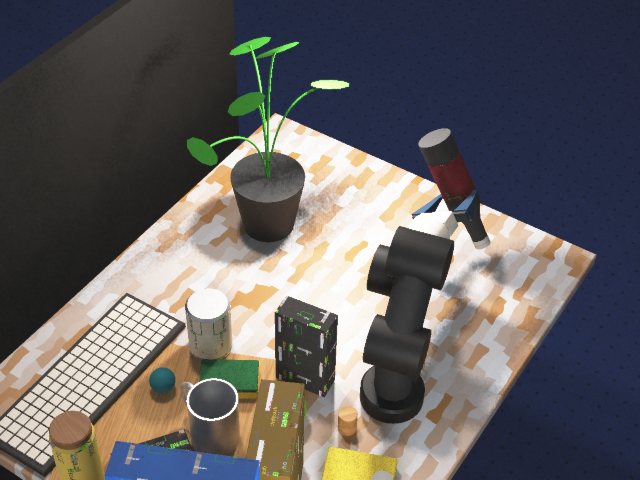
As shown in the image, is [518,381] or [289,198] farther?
[518,381]

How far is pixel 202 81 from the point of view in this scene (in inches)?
87.53

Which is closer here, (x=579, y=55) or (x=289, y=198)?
(x=289, y=198)

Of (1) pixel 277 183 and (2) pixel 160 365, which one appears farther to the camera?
(1) pixel 277 183

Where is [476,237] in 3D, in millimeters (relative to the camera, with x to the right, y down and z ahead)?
(281, -4, 1964)

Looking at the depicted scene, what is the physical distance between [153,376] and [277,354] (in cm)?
20.4

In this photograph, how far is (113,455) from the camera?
1.373 meters

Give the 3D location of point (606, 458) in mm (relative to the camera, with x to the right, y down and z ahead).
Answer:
(680, 519, 2599)

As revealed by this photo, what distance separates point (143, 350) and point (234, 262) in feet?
0.861

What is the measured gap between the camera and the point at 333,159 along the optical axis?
2.215m

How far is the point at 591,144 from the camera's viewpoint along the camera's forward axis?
11.144ft

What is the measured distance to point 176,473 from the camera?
4.453 ft

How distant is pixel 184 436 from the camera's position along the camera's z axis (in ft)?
5.659

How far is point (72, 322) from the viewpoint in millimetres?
1904

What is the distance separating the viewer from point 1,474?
219.0 cm

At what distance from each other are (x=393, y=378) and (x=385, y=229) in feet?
1.421

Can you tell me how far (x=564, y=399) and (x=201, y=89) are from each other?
1203 mm
